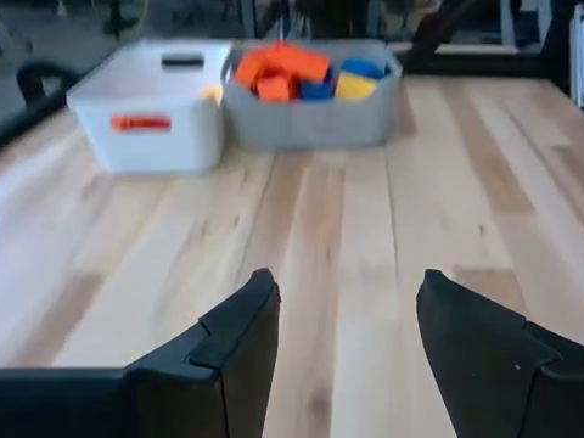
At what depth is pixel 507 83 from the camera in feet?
1.993

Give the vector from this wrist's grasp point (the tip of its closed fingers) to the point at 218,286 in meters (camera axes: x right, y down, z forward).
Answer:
(-0.069, 0.030, 0.184)

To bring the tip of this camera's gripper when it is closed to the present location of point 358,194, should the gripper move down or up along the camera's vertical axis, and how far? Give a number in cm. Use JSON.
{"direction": "up", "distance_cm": 4.4}

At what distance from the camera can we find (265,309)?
8.3 centimetres

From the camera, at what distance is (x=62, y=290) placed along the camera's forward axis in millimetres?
297

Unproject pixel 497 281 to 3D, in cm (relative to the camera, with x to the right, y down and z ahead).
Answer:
(15.2, 4.6, 28.3)

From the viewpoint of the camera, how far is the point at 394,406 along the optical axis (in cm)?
21.5

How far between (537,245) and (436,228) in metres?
0.081

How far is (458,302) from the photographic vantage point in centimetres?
8.1

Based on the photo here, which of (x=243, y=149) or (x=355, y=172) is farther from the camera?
(x=243, y=149)

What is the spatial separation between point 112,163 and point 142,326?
0.209 metres

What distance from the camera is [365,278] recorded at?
292 mm

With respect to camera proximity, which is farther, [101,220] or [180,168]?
[180,168]

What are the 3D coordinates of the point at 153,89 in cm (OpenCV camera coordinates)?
(-18.6, -17.5, 54.0)

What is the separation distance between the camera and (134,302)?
0.285 metres

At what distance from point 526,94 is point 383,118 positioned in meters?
0.291

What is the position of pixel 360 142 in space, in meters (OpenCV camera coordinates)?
(0.079, -0.087, 0.449)

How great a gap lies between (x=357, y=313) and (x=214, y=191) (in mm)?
195

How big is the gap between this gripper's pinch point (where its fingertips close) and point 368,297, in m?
0.177

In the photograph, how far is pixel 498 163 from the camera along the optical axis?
0.415 m

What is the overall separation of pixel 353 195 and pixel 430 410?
0.693 feet

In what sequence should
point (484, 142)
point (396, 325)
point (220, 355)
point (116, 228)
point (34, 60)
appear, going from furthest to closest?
1. point (34, 60)
2. point (484, 142)
3. point (116, 228)
4. point (396, 325)
5. point (220, 355)

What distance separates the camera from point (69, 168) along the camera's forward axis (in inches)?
17.32

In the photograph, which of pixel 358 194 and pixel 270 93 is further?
pixel 270 93

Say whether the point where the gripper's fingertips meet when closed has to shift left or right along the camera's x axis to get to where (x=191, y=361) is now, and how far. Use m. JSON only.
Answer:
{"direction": "left", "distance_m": 0.030}

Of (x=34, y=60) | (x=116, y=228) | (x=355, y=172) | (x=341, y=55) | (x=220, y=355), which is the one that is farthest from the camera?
(x=34, y=60)

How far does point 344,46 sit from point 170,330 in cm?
41.3
